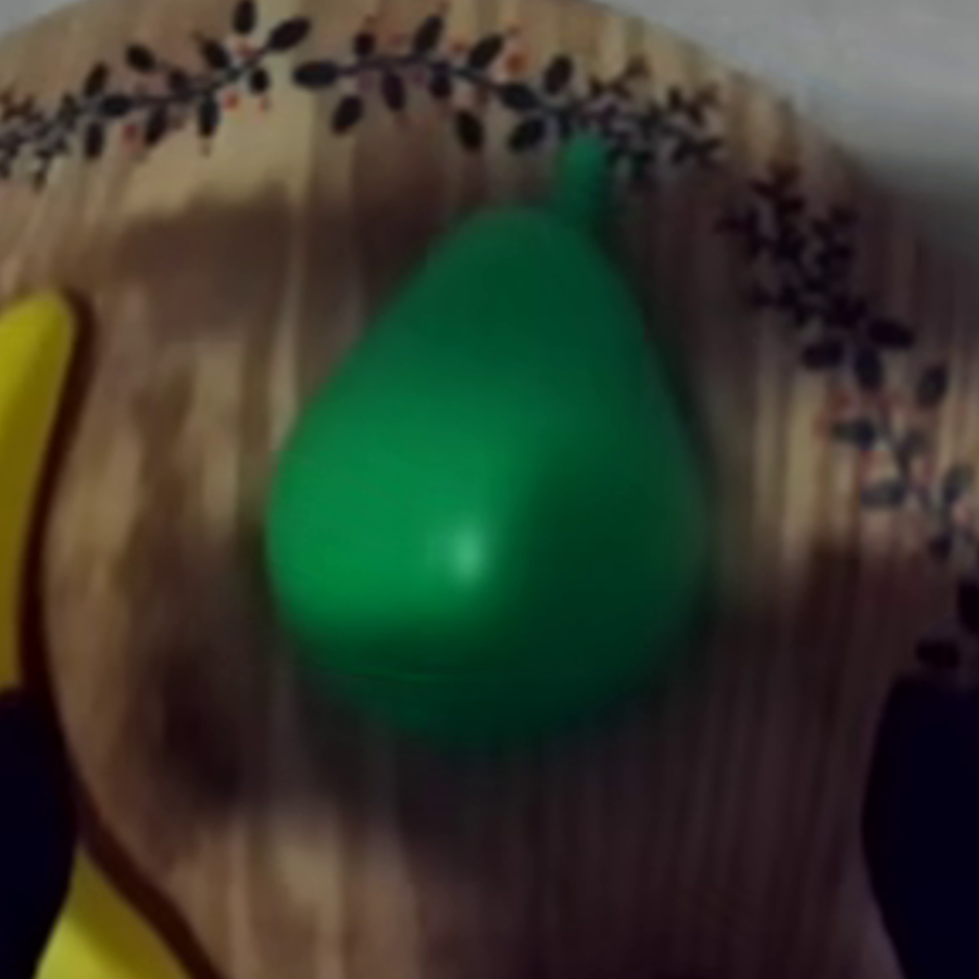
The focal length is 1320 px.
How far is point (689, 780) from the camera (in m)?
0.217
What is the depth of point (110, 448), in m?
0.244
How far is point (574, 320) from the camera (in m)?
0.191
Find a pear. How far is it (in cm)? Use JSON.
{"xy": [486, 496], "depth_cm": 18.1}
